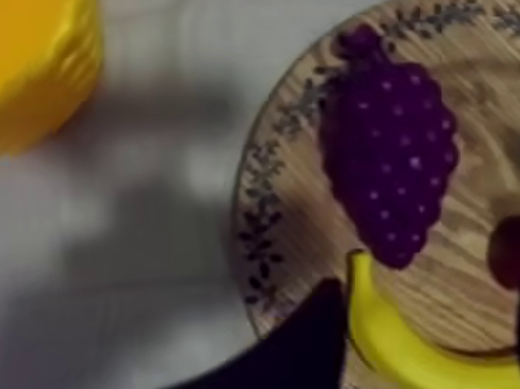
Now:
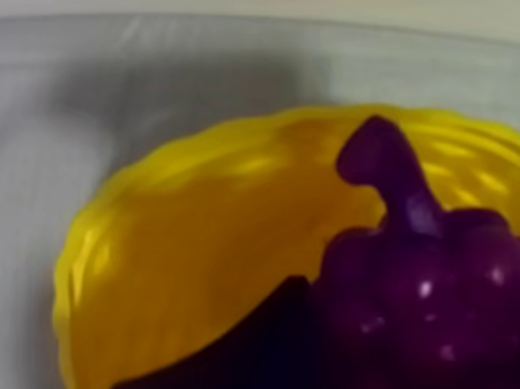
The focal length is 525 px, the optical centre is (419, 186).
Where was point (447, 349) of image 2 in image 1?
moved
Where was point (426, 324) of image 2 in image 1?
moved
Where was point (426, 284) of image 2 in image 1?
moved
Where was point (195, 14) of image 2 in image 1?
out of view
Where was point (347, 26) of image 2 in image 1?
out of view
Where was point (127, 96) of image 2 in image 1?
out of view
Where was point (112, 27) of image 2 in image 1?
out of view
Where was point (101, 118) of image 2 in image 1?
out of view
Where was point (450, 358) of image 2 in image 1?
moved
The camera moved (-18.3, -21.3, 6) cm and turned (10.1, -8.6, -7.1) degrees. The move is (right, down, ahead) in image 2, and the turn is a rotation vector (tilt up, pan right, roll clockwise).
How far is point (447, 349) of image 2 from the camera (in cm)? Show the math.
Match in image 1: it moved, so can't triangulate
Depth ≈ 10.5 cm
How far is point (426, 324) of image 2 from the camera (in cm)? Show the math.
Match in image 1: it moved, so can't triangulate
Depth ≈ 10.5 cm
